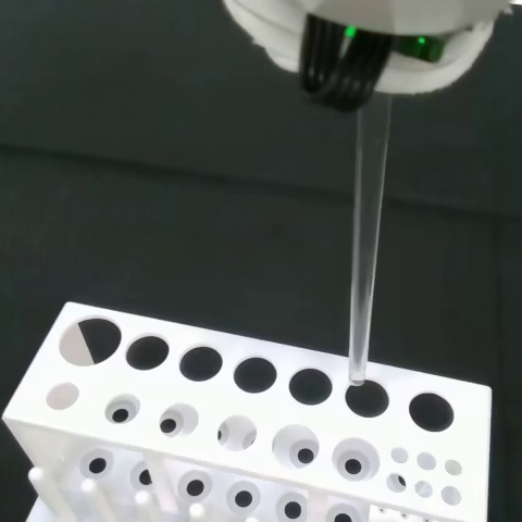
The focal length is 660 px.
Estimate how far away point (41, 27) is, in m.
0.68
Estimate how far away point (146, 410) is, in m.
0.32
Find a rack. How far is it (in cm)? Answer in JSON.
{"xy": [112, 431], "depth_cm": 31.6}
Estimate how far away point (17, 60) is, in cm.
64.4
